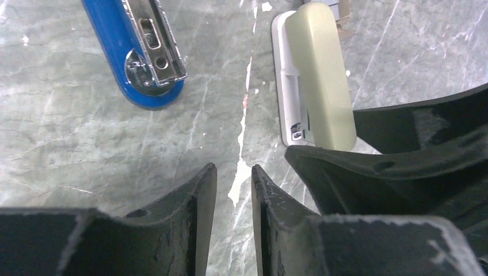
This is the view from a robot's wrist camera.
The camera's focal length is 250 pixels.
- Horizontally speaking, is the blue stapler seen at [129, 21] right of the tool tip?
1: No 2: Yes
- 1: No
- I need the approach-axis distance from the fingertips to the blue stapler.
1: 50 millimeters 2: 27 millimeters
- 2: 27 millimeters
